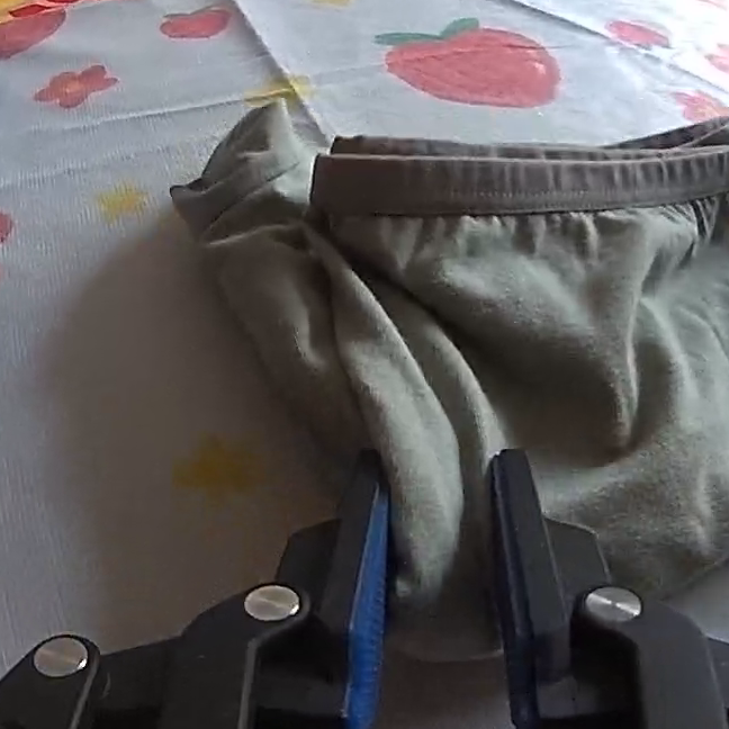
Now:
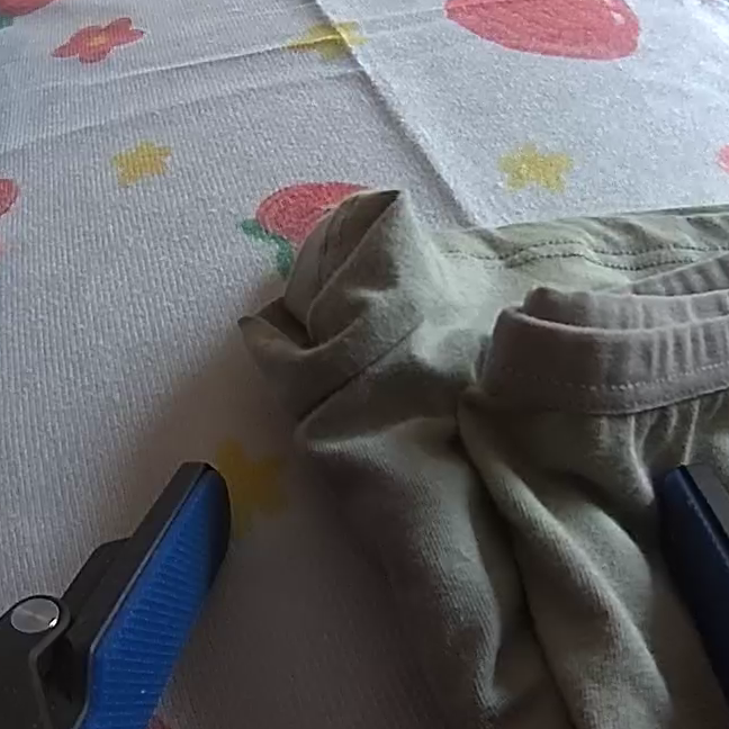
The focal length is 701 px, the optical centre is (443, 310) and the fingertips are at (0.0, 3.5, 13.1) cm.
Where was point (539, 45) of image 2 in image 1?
[468, 96]
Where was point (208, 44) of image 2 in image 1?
[175, 94]
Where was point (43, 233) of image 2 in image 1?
[37, 261]
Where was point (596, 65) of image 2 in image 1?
[518, 113]
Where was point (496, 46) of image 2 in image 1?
[430, 97]
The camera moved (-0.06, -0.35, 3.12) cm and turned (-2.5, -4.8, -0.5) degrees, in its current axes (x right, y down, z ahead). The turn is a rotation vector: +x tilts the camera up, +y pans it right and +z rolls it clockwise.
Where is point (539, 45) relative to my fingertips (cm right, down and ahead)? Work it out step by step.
In image 1: (468, 96)
Lens distortion: too large to triangulate
Depth ~ 22.9 cm
Right of the camera ~ 3.3 cm
Down from the camera ~ -9.2 cm
From the fingertips = (right, down, depth) - fingertips = (3.3, -9.2, 22.9) - (0.0, 3.5, 13.1) = (3.3, -12.7, 9.8) cm
Between the fingers? no
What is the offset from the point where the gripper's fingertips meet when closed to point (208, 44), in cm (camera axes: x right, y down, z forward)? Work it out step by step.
In image 1: (175, 94)
Lens distortion: too large to triangulate
Depth ~ 22.1 cm
Right of the camera ~ -8.1 cm
Down from the camera ~ -9.2 cm
From the fingertips = (right, down, depth) - fingertips = (-8.1, -9.2, 22.1) - (0.0, 3.5, 13.1) = (-8.1, -12.7, 9.0) cm
Between the fingers? no
